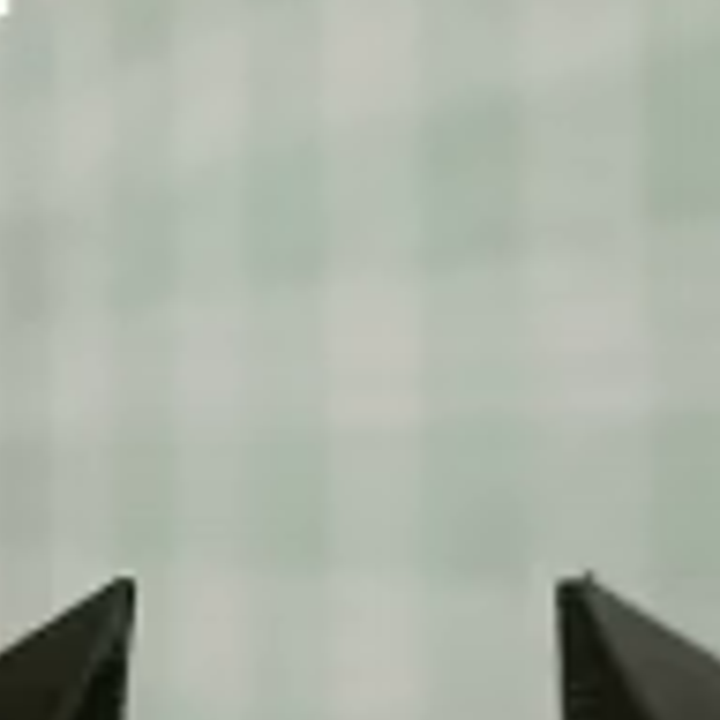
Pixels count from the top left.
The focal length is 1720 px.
**Let me know whether pixel [581, 228] is farther from the camera than 30 cm.**
Yes.

**Let me know whether pixel [438, 506] is farther from the camera than 30 cm.**
Yes.

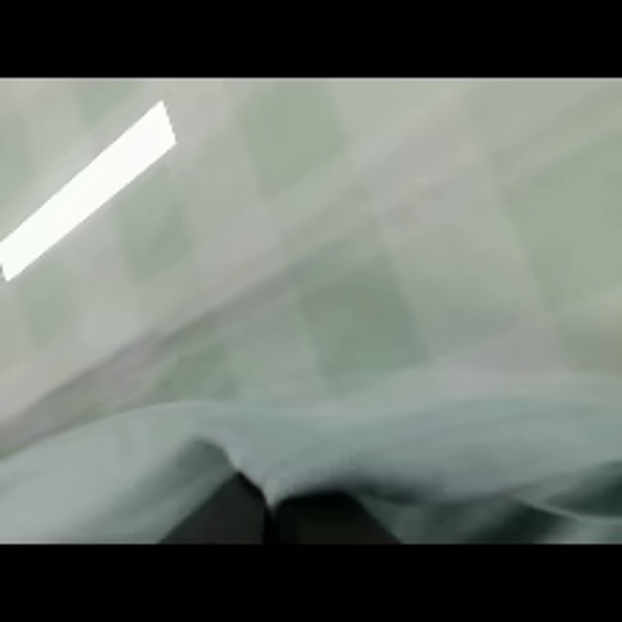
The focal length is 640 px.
**Let me know whether pixel [198, 151] is farther from the camera than 64 cm.**
No.

**Let me know whether pixel [209, 120] is farther from the camera than 11 cm.**
Yes.

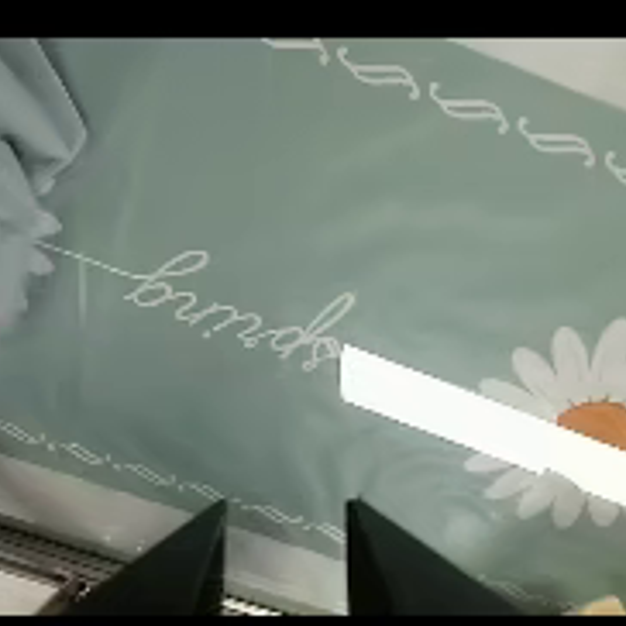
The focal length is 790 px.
**Let me know whether pixel [118, 486] is farther from the camera than 91 cm.**
No.

**Let me know whether pixel [349, 417] is farther from the camera than 100 cm.**
No.

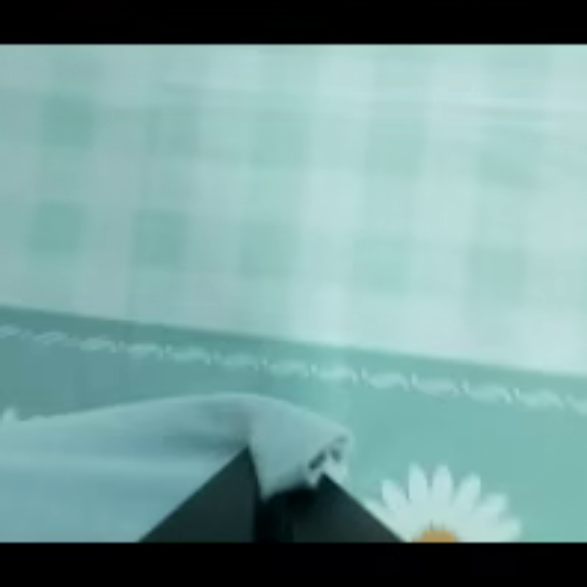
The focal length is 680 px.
**Let me know whether pixel [392, 324] is farther from the camera than 27 cm.**
Yes.

**Let me know whether pixel [564, 330] is farther from the camera than 40 cm.**
Yes.

